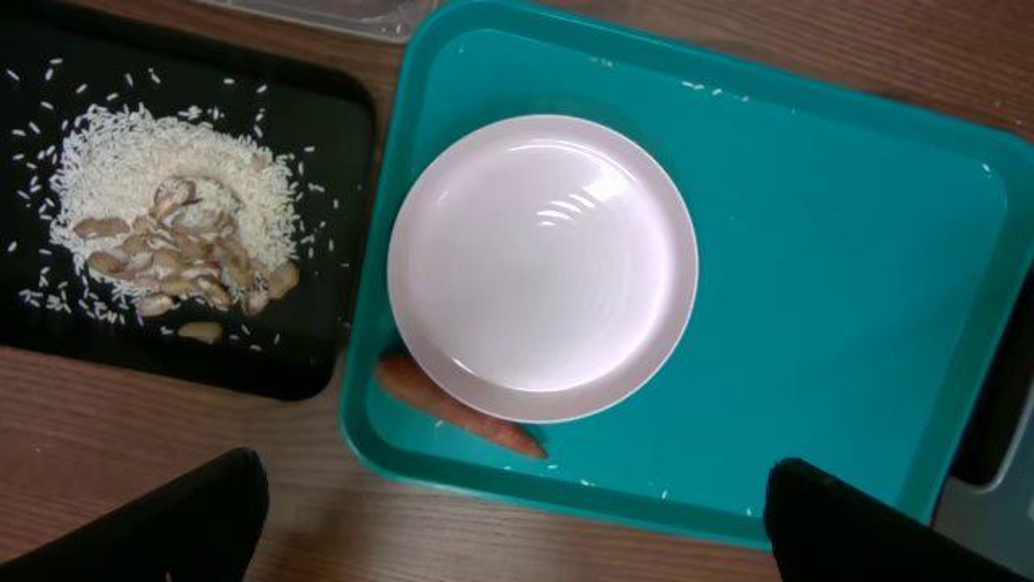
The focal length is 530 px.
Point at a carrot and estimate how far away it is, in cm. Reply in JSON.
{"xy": [404, 379], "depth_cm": 32.1}
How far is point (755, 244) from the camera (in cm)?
34.0
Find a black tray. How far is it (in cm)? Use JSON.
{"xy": [317, 104], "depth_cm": 30.9}
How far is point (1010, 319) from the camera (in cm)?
34.8
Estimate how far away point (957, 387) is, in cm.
35.7
